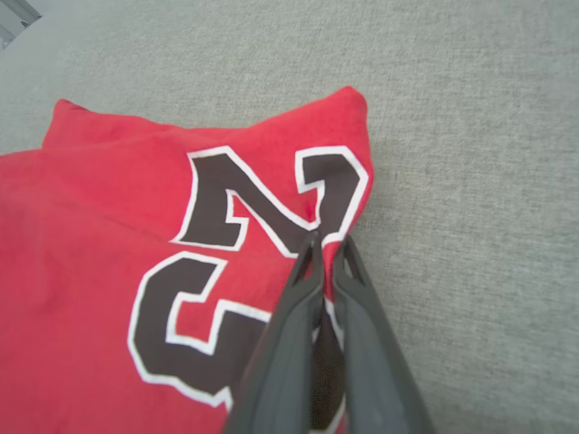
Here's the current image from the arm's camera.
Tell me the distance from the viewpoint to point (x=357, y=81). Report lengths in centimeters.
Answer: Maybe 15.0 centimeters.
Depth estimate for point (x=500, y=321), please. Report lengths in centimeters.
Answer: About 9.2 centimeters from the camera.
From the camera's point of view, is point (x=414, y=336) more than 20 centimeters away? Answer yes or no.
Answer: no
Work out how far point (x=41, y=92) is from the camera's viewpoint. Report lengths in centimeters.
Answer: It's roughly 28.2 centimeters from the lens.
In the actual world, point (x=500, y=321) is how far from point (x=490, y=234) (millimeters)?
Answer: I'd say 30 millimeters.
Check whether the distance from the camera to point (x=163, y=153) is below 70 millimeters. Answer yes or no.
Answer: no
